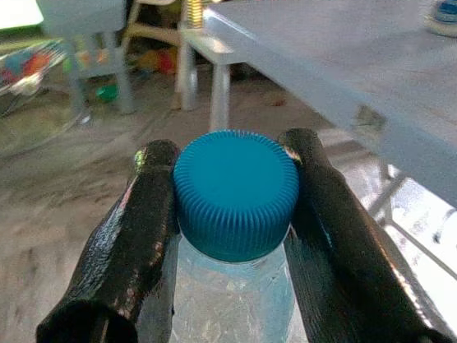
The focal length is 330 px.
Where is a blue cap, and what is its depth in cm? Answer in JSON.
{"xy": [235, 178], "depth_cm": 7.7}
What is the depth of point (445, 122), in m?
0.238
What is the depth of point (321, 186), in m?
0.071
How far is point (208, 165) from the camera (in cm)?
8.0
